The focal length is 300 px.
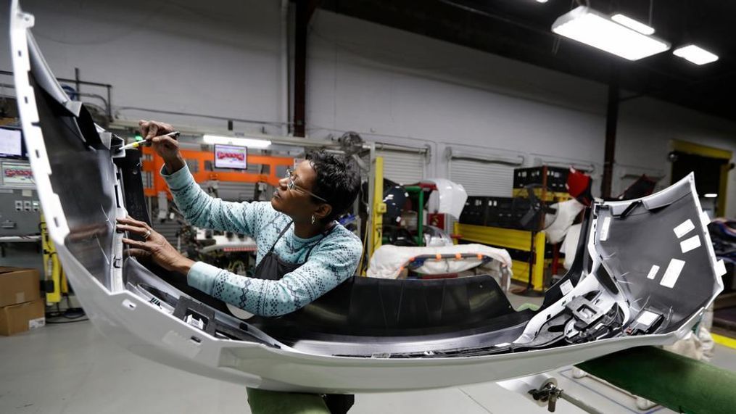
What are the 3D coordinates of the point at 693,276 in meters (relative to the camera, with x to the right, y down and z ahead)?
(1.49, 0.32, 1.36)

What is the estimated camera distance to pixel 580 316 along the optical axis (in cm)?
164

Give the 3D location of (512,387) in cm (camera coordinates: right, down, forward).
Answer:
(70, 87, 144)

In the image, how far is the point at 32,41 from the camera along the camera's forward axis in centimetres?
71

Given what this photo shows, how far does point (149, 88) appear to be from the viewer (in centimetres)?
397

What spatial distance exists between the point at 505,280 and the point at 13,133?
5569 mm

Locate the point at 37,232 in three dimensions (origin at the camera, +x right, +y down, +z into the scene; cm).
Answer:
(-350, 27, 314)

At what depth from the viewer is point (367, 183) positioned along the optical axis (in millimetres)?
3984

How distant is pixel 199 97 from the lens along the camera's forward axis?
4.25 metres

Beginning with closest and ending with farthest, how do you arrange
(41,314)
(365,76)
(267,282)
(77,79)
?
(267,282) < (41,314) < (77,79) < (365,76)

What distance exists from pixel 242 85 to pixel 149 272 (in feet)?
13.6

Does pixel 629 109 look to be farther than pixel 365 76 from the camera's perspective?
Yes

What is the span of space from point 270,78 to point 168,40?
1.35 meters

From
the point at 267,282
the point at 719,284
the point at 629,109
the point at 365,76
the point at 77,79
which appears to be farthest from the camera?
the point at 629,109

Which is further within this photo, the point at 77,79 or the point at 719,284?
the point at 77,79

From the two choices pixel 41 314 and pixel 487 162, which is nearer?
pixel 41 314

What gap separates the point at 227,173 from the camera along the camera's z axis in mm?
3551

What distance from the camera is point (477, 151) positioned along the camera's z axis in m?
6.21

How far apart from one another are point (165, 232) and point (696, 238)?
499 cm

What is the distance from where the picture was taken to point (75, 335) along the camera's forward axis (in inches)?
109

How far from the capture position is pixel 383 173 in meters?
5.53

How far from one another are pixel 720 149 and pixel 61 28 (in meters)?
16.6

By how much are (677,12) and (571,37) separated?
334 centimetres
